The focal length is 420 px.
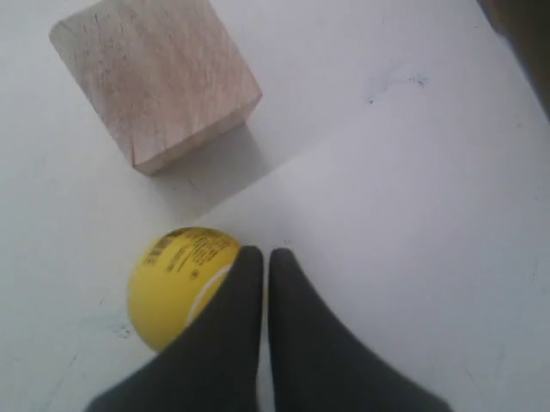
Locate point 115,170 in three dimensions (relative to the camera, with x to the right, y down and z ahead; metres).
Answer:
(-0.082, -0.009, 0.221)

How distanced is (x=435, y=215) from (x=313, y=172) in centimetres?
7.9

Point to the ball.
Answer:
[176,280]

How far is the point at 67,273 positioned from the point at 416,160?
7.91 inches

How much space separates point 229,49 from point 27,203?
127 millimetres

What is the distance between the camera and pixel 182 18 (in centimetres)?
17.4

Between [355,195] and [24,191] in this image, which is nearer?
[24,191]

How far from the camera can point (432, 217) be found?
0.253 meters

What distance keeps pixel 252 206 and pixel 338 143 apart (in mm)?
62

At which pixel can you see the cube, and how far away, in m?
[154,77], 0.169 m

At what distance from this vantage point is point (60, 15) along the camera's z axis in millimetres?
224

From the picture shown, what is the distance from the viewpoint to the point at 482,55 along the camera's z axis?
27.1cm

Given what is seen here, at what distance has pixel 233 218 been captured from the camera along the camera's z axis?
23.0 cm

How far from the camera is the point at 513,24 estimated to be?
0.901 ft

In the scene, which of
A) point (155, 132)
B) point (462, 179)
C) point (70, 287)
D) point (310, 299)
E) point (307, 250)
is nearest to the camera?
point (310, 299)

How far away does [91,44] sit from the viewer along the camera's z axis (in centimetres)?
16.6

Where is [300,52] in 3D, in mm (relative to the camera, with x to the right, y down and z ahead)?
(15, -79, 247)

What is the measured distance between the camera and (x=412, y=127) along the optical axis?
10.09 inches

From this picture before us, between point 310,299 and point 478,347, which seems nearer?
point 310,299
